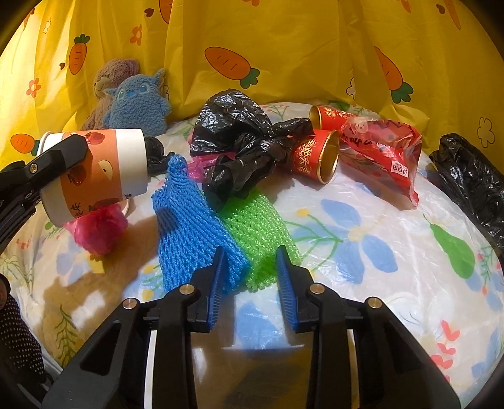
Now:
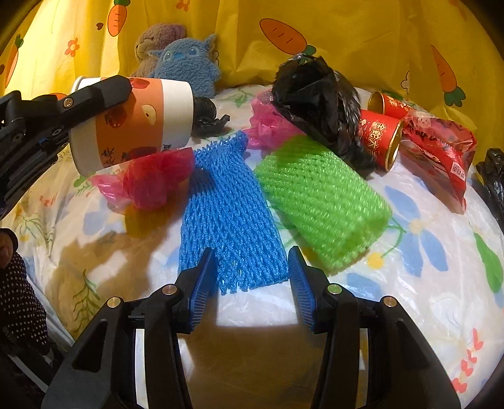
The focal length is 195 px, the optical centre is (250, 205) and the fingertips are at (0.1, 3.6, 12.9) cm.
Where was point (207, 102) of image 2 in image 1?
[153, 142]
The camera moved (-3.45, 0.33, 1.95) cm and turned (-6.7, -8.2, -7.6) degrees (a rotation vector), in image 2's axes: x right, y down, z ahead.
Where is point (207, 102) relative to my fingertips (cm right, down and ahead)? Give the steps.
Same point in image 1: (153, 142)
Lens distortion: too large to triangulate
Depth by eye ≈ 25.5 cm
Right of the camera ≈ -6.5 cm
Down from the camera ≈ -15.3 cm
From the fingertips = (right, down, depth) - fingertips = (-6.5, -15.3, 25.5) - (0.1, 3.6, 12.9) = (-6.6, -18.9, 12.6) cm
Would the fingertips close on that exact spot? no
